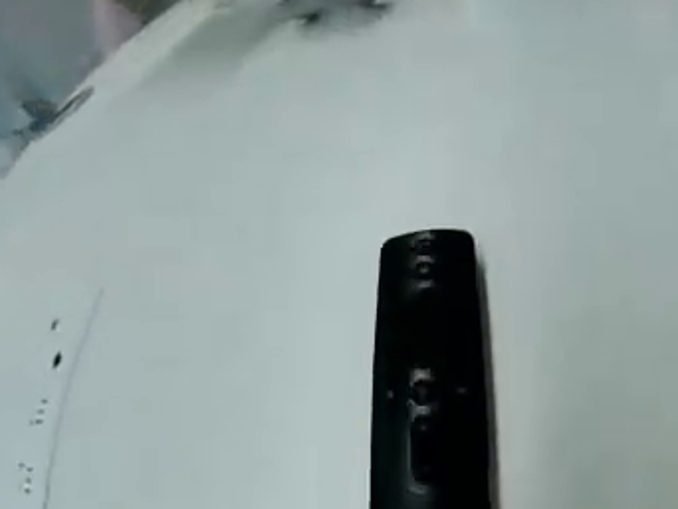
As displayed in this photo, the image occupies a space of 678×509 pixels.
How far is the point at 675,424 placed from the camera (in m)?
0.10

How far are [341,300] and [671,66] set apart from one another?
30.5 centimetres

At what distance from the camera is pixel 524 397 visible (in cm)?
12.7

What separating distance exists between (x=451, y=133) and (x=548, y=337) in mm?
129

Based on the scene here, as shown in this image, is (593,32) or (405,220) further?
(593,32)

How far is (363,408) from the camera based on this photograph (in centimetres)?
14.4

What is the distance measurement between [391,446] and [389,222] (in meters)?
0.11

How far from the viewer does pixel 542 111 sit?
0.21 meters

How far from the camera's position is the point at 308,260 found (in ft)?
0.63

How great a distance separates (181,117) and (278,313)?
0.25m

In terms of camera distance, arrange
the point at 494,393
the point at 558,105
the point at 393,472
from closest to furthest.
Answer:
1. the point at 393,472
2. the point at 494,393
3. the point at 558,105

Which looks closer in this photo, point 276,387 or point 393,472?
point 393,472

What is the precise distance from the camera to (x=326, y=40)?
1.162 feet

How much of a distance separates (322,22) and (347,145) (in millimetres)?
241

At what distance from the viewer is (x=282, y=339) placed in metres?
0.17

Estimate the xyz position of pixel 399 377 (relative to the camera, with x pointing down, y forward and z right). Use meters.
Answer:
(0.037, 0.123, 0.018)

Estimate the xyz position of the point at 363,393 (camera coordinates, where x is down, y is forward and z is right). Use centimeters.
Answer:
(5.0, 14.7, 0.8)

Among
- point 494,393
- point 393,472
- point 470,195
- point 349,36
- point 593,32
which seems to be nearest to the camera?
point 393,472

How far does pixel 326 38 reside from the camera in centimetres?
35.7

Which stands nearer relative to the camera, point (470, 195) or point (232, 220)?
point (470, 195)

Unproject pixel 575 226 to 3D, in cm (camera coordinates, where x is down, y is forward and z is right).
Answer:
(-1.7, 16.2, 10.0)

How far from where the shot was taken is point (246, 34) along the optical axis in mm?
444

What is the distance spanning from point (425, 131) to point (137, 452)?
8.61 inches
